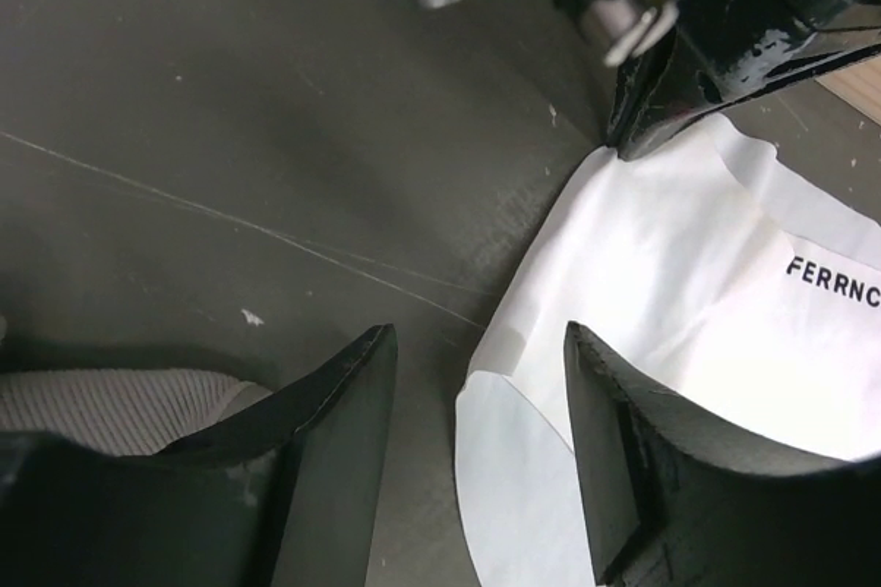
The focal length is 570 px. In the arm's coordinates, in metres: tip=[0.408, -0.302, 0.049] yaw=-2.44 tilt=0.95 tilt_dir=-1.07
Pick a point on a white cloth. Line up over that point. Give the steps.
White cloth: at (704, 258)
Spot straight below the gripper: (454, 324)
Gap right in the image ≈ 0.092 m
Gap up in the image ≈ 0.022 m
Image right, in the arm's axes = (cos(yaw), sin(yaw)) = (cos(-2.44), sin(-2.44)) = (-0.764, -0.645)
Image up, in the arm's axes = (-sin(yaw), cos(yaw)) = (0.645, -0.764)
Move = gap right × image right + gap up × image up = 0.092 × (-0.764, -0.645) + 0.022 × (0.645, -0.764) = (-0.056, -0.076) m
Goal = tip + move = (0.408, -0.302) + (-0.056, -0.076) = (0.352, -0.378) m
Length of the move = √((-0.056)² + (-0.076)²) = 0.094 m
Lined up to begin with (within 0.02 m)? 0.094 ≥ 0.02, so no
